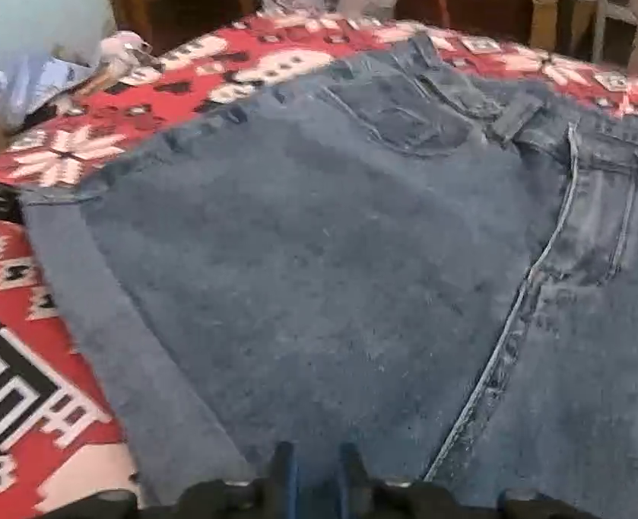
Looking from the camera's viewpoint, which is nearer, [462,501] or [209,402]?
[462,501]

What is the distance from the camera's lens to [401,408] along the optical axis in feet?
0.654

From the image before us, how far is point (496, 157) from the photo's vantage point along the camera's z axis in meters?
0.317

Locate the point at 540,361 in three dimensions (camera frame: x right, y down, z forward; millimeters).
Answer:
(86, 38, 205)

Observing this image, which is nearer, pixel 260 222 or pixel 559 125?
pixel 260 222

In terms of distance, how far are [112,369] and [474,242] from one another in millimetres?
173

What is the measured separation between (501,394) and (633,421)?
5.3 centimetres

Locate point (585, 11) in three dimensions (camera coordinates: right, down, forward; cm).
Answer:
(78.9, -76.1, 144.3)

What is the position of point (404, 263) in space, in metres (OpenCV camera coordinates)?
(0.039, 0.002, 0.257)

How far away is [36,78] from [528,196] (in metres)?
1.394

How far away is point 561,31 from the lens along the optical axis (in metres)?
1.412

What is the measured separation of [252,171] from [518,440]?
0.685 feet

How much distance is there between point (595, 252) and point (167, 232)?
217 mm

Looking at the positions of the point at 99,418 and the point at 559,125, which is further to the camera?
the point at 559,125

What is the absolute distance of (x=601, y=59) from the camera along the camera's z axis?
166.5 centimetres

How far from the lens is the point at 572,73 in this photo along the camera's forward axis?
447mm

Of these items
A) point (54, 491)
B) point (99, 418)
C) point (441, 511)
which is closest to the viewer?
point (441, 511)

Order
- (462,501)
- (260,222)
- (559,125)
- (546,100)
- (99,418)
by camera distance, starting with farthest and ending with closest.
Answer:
(546,100) > (559,125) > (260,222) > (99,418) > (462,501)

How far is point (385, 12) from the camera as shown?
181.0cm

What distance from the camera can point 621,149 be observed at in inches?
12.79

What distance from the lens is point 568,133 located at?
0.325 meters

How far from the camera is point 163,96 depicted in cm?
46.4

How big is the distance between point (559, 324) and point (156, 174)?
24.4 cm
